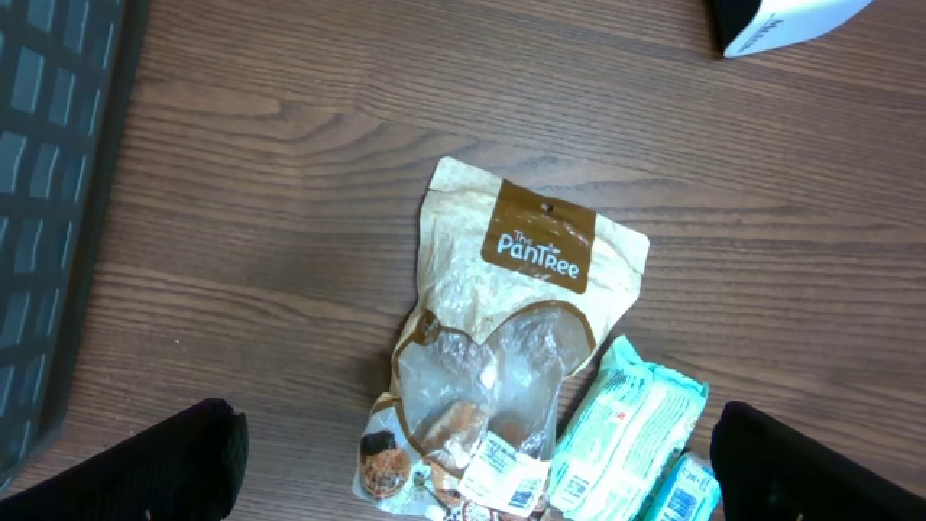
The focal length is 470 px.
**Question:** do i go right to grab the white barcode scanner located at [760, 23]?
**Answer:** yes

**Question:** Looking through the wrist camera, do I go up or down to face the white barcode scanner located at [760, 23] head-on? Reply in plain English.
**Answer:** That's a move up.

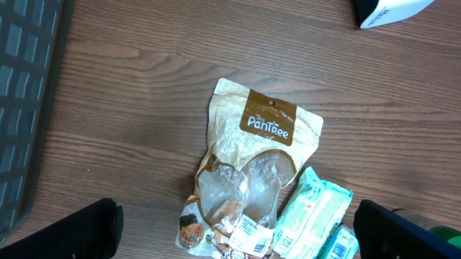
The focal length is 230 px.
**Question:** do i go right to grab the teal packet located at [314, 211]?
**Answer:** yes

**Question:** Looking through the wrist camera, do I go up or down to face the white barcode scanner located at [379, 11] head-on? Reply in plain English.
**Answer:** That's a move up.

